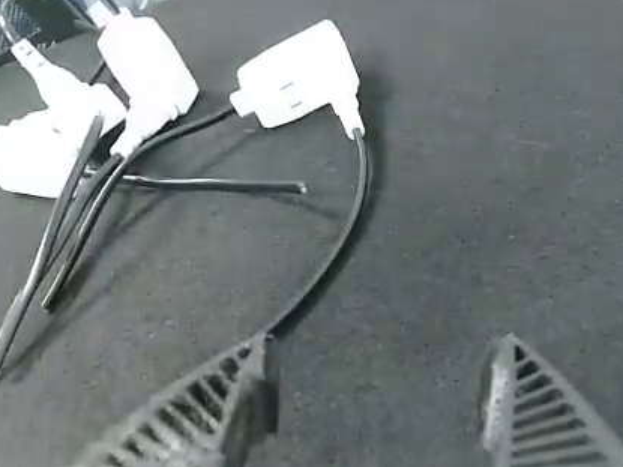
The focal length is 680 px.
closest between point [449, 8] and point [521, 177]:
Point [521, 177].
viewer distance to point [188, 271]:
10.8 inches.
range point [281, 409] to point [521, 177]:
4.5 inches.
